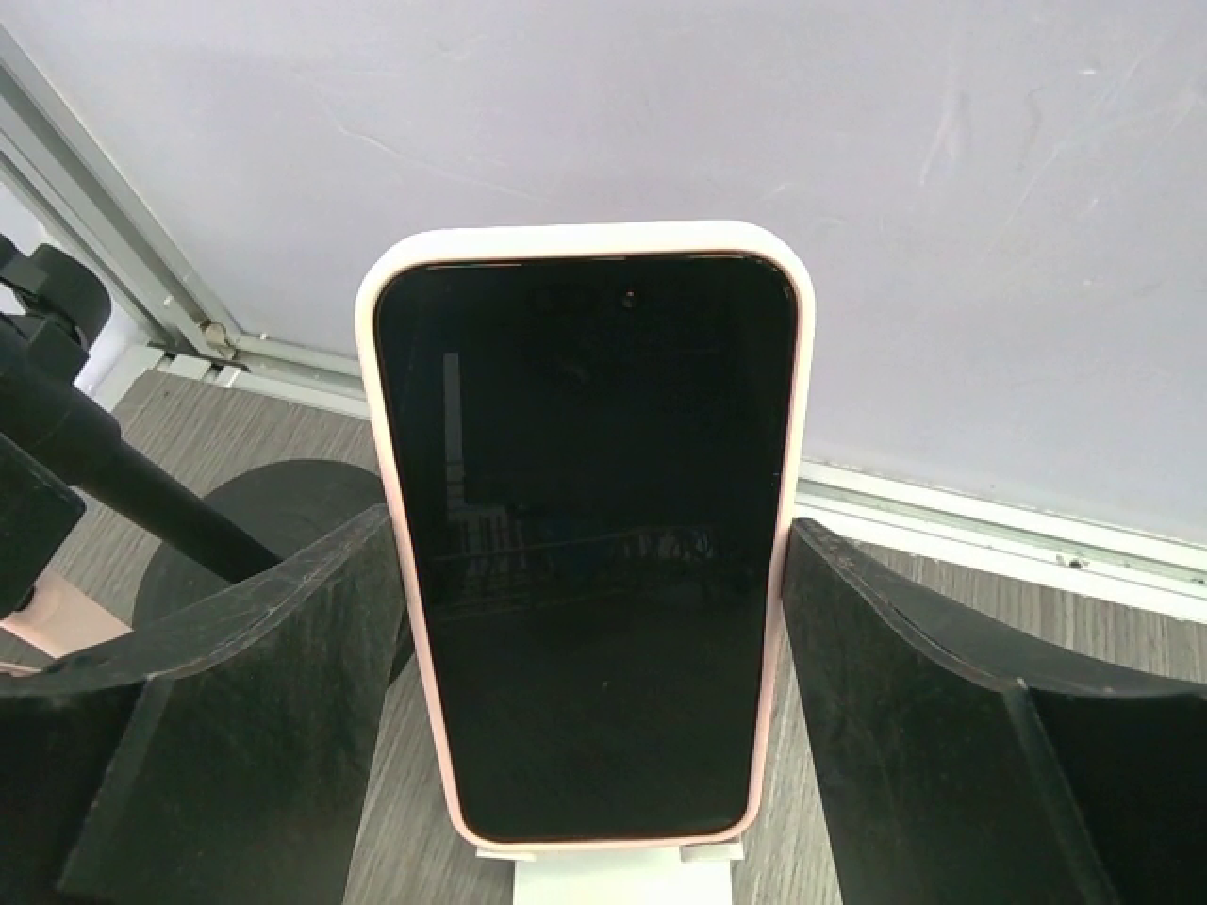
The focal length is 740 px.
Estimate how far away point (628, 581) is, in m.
0.141
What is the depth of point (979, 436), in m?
0.297
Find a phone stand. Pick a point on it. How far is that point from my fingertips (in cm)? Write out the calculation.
Where the fingertips would meet: at (592, 541), depth: about 14.9 cm
Phone stand: at (664, 875), depth: about 22.2 cm
Ahead = object depth - fingertip depth = 22.2 - 14.9 = 7.3 cm
Right of the fingertips: about 2.0 cm
Down from the fingertips: about 11.0 cm
Straight-line distance = sqrt(ahead^2 + right^2 + down^2) = sqrt(7.3^2 + 2.0^2 + 11.0^2) = 13.4 cm
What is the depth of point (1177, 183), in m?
0.189
